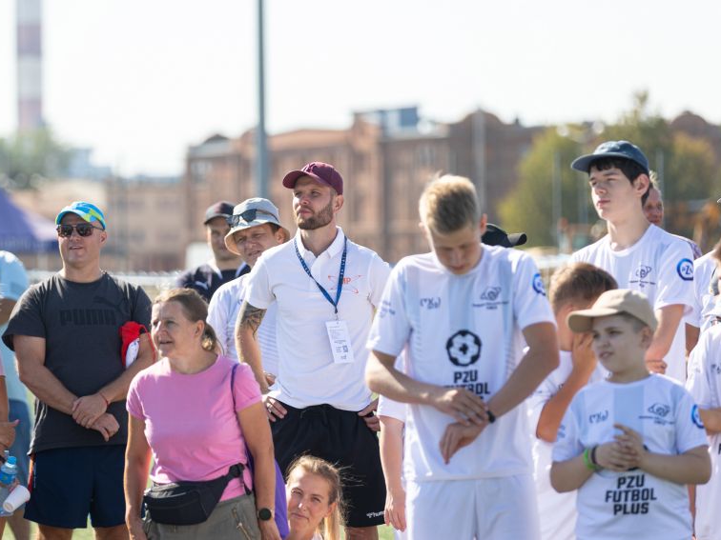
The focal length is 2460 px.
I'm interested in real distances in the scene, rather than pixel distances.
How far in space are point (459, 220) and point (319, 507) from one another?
13.2 feet

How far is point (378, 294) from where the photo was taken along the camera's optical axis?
41.8ft

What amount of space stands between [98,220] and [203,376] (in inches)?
130

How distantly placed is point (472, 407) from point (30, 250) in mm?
55612

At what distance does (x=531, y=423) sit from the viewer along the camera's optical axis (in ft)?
32.4

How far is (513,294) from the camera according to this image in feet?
29.3

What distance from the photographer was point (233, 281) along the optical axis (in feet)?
49.8

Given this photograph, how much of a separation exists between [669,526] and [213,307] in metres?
6.73

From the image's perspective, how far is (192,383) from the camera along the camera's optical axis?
10.4 m

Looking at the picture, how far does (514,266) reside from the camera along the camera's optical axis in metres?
8.96

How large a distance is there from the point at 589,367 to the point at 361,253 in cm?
346

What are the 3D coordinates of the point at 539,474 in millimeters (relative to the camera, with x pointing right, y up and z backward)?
(716, -821, -9838)

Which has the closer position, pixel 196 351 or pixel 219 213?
pixel 196 351

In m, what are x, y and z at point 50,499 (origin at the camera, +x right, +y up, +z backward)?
(-1.65, -1.22, -13.04)

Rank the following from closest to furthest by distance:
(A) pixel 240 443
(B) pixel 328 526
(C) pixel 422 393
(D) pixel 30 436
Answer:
1. (C) pixel 422 393
2. (A) pixel 240 443
3. (B) pixel 328 526
4. (D) pixel 30 436

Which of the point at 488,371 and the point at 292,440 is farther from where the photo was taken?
the point at 292,440

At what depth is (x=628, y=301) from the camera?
8.84m

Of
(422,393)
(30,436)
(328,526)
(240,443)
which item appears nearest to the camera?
(422,393)

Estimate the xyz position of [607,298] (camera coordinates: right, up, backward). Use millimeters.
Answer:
(904, -104, -8972)

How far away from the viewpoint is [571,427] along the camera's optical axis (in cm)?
896

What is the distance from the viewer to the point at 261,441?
10.5 metres

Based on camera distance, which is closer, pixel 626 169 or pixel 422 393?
pixel 422 393

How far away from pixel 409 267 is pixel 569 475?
987 mm
